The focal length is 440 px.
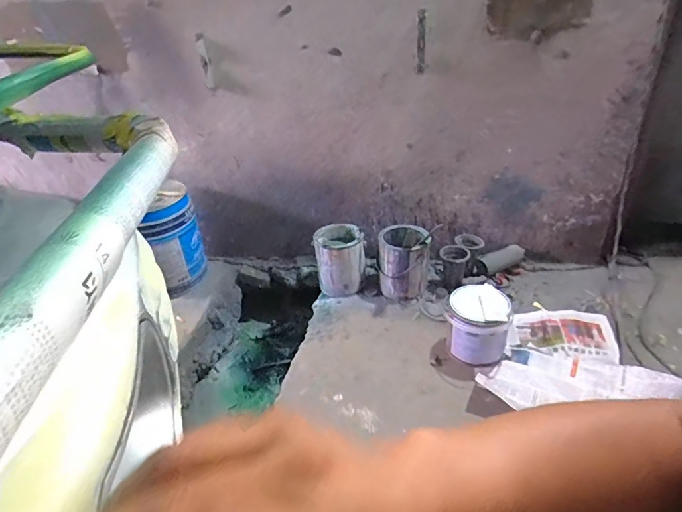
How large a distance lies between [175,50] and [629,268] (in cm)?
166.8

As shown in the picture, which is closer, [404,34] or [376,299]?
[404,34]

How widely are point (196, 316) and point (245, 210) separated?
427 mm

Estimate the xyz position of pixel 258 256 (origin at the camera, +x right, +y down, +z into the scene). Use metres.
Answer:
(-0.323, 0.001, 1.720)

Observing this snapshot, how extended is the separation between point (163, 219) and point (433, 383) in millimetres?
984

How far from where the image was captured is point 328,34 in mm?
1295

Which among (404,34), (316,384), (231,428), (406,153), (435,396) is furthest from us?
(406,153)

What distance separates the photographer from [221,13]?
1291 mm

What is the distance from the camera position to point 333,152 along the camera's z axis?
149.5cm

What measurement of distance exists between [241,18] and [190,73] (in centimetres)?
25.4

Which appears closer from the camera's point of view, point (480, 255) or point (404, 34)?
point (404, 34)

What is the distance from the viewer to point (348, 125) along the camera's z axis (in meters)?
1.431

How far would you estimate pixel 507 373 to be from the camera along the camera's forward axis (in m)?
1.118

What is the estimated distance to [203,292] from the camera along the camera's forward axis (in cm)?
158.1

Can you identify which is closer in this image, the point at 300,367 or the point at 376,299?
the point at 300,367

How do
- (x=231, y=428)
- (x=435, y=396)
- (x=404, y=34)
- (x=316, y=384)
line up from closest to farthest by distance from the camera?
1. (x=231, y=428)
2. (x=435, y=396)
3. (x=316, y=384)
4. (x=404, y=34)

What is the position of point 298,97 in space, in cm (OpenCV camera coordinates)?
(-13.7, -50.8, 140.6)

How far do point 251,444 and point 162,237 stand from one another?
1418 mm

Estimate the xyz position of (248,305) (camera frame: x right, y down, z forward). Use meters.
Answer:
(-0.375, 0.200, 1.783)

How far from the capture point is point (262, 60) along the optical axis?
1.359m

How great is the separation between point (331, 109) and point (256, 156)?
1.059 feet

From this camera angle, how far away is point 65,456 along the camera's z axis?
214mm

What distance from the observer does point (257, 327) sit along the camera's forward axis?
5.769ft
